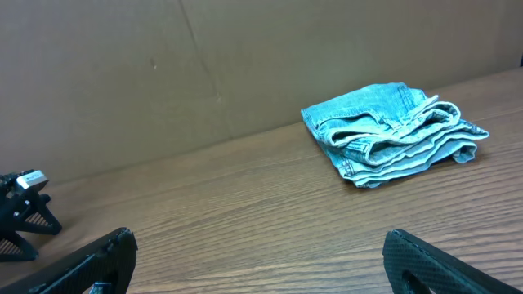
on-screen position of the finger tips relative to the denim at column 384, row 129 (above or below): Below.
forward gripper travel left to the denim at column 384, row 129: 0.311 meters.
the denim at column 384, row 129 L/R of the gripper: Right.
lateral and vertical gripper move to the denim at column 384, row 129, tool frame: Right by 0.191 meters and down by 0.075 meters.
